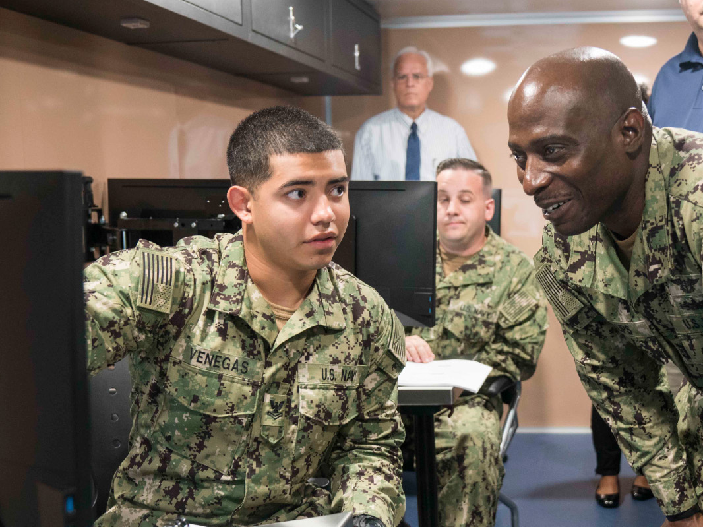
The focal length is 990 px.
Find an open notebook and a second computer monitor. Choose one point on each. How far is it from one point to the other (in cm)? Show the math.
Open notebook: pixel (445, 374), depth ≈ 220.5 cm
Second computer monitor: pixel (394, 244), depth ≈ 233.4 cm
Difference in the image plane ≈ 31.3 cm
Depth difference = 233.4 − 220.5 = 12.9 cm
Straight-line distance = √(difference in the image plane² + depth difference²) = √(31.3² + 12.9²) = 33.9 cm
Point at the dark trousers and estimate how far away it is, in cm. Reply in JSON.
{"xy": [605, 445], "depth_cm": 312.2}
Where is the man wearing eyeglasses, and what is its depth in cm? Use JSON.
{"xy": [408, 128], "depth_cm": 402.0}
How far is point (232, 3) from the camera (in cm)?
276.4
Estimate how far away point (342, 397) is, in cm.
184.5
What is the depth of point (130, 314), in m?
1.715
